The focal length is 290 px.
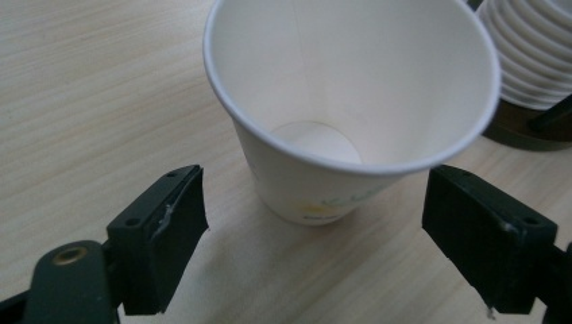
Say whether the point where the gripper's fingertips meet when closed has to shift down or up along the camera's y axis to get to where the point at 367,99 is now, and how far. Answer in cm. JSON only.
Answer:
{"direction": "up", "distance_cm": 3.4}

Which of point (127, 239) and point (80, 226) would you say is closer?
point (127, 239)

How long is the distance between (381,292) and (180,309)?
0.267 feet

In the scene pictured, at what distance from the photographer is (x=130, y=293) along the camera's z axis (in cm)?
6.6

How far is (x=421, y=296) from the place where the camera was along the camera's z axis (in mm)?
122

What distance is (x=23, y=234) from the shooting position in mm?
120

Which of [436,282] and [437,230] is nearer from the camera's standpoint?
[437,230]

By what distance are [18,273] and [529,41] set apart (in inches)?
9.44

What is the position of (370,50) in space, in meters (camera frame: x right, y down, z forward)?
(0.032, -0.043, 0.111)

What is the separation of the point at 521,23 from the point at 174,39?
18.1 centimetres

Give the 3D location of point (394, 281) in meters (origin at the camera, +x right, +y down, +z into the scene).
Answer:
(0.046, 0.051, 0.124)

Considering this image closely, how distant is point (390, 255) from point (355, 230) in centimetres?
1.8

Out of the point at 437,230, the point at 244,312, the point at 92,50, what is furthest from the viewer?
the point at 92,50

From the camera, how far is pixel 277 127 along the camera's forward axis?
5.69 inches

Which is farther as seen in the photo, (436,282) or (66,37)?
(66,37)

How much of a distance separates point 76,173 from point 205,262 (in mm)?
74

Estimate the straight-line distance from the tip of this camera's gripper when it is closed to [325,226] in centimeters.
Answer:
3.0

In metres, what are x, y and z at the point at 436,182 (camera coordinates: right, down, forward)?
(0.045, 0.006, 0.087)

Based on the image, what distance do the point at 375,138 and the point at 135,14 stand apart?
0.167m

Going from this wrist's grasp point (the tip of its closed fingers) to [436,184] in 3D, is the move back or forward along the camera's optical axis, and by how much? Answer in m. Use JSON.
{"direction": "back", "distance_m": 0.027}

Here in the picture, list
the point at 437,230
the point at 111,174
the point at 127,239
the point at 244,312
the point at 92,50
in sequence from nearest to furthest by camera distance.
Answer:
the point at 127,239 < the point at 437,230 < the point at 244,312 < the point at 111,174 < the point at 92,50

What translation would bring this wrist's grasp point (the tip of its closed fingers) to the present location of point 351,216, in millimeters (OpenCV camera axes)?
(21, 18, 22)

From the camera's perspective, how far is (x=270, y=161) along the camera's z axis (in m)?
0.070

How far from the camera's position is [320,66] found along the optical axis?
123 millimetres

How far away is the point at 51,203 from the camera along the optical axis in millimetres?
127

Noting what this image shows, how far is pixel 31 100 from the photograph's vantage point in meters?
0.149

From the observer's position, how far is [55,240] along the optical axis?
0.394 ft
